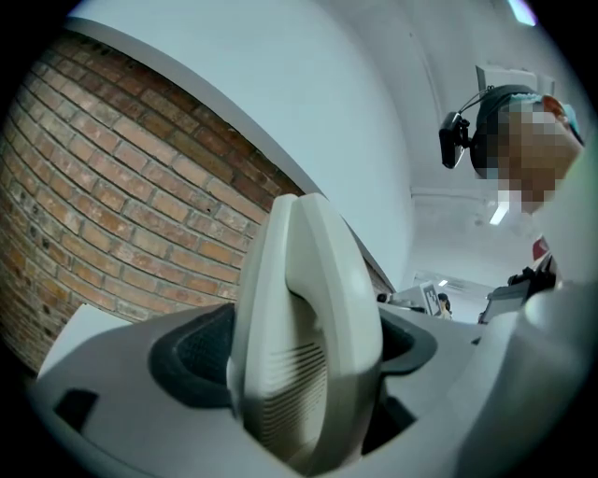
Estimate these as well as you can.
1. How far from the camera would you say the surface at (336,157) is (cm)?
48.7 cm
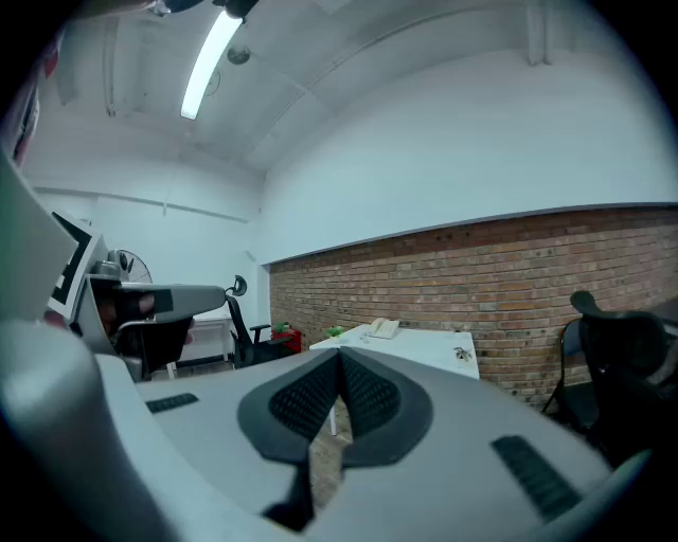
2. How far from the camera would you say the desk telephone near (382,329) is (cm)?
97.6 cm
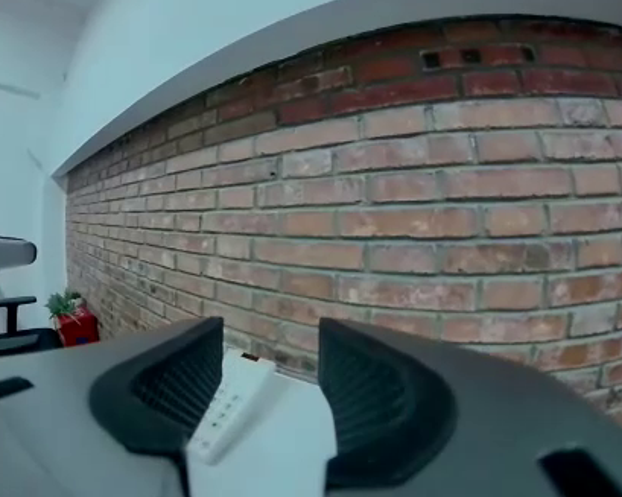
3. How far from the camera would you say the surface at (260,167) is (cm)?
46.8 cm
